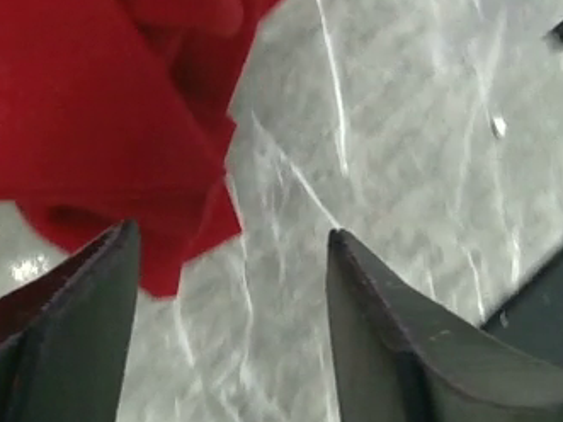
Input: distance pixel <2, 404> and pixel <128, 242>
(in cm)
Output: Just about 6.6 cm.
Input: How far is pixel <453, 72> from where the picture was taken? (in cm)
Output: It's about 29.0 cm away.
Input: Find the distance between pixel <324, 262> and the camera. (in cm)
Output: It's 27.9 cm away.
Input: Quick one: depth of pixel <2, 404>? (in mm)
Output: Depth: 73 mm.
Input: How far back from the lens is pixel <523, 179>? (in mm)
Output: I'd say 317 mm.
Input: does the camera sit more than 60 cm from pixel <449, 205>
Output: nope
